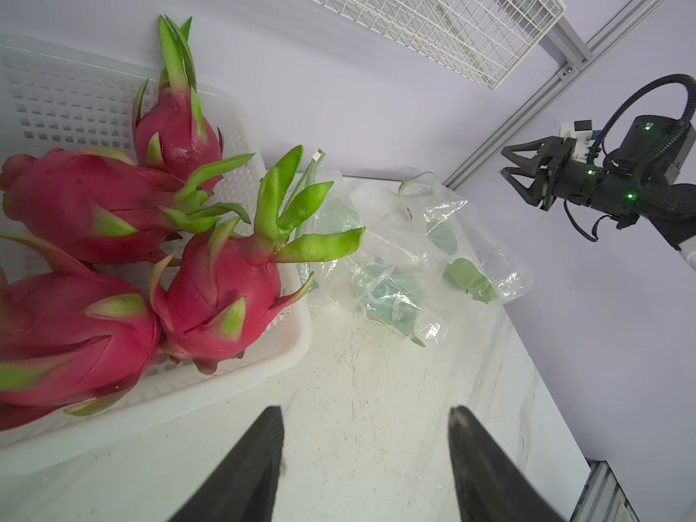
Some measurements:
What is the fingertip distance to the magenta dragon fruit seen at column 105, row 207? About 29.1 centimeters.
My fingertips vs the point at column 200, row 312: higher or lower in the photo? Lower.
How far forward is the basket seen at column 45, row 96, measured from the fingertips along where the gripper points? About 27.9 centimeters.
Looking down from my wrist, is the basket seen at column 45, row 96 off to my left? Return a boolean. True
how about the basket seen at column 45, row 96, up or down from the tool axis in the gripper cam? Up.
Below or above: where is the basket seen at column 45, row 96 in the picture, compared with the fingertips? Above.
